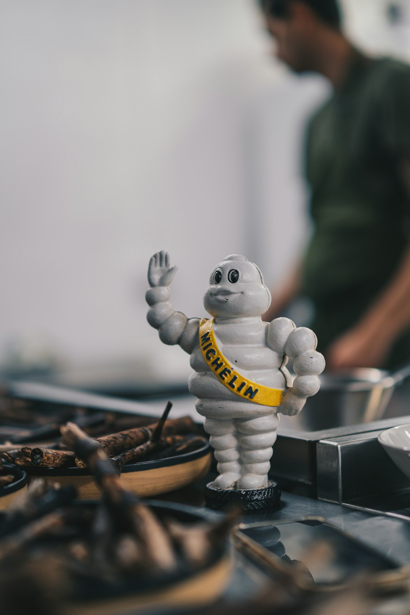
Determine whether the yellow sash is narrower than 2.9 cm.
Yes
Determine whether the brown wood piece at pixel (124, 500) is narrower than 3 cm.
Yes
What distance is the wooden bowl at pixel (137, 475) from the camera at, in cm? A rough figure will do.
Around 78 cm
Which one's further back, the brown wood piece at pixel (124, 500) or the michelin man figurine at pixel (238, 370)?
The michelin man figurine
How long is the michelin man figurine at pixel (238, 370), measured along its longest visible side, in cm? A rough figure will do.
Around 21 cm
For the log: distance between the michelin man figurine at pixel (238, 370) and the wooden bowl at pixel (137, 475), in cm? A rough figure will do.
Around 13 cm
